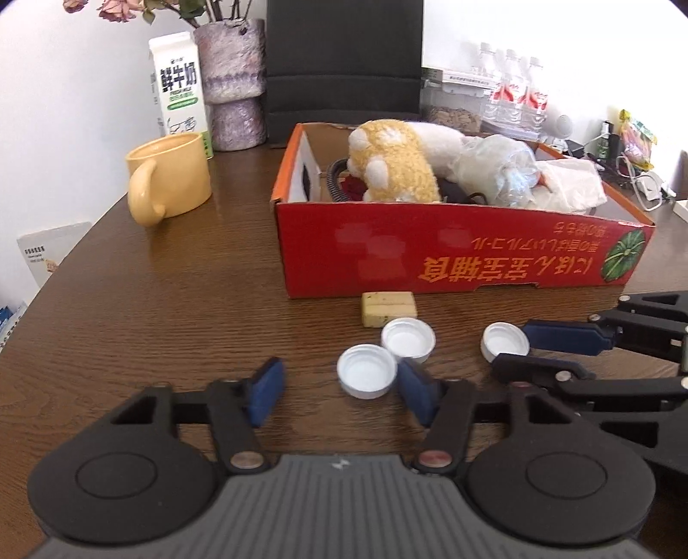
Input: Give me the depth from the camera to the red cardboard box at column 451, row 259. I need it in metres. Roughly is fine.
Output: 0.19 m
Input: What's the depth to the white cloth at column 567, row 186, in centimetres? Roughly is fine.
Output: 22 cm
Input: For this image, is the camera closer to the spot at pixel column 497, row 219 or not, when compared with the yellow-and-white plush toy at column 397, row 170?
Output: Yes
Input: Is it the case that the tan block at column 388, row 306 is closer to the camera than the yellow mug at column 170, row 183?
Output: Yes
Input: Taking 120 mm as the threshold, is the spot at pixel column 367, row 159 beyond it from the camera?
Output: Yes
